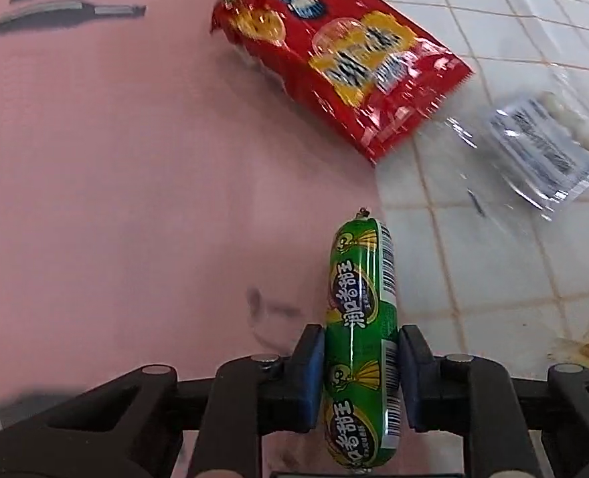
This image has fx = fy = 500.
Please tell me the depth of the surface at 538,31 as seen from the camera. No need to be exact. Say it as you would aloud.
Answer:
two hundred sixty-eight millimetres
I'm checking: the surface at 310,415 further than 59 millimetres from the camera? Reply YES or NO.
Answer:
YES
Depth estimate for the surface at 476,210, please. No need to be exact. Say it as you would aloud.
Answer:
two hundred one millimetres
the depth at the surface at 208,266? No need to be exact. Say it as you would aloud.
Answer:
one hundred eighty-one millimetres
